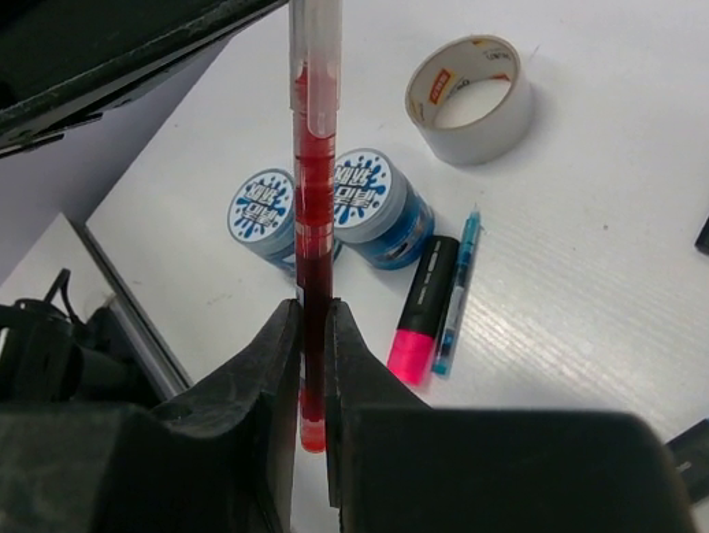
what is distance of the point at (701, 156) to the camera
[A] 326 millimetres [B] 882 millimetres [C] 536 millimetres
A
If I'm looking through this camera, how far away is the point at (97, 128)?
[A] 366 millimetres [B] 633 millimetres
B
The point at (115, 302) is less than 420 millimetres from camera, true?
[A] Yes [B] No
B
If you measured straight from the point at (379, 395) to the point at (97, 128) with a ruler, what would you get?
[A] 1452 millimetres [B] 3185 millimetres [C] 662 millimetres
C
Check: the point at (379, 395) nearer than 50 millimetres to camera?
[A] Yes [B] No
B
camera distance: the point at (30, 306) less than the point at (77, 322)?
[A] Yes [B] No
A
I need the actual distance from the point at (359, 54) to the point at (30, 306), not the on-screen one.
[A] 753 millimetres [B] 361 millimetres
B
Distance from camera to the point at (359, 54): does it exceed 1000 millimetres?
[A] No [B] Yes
A
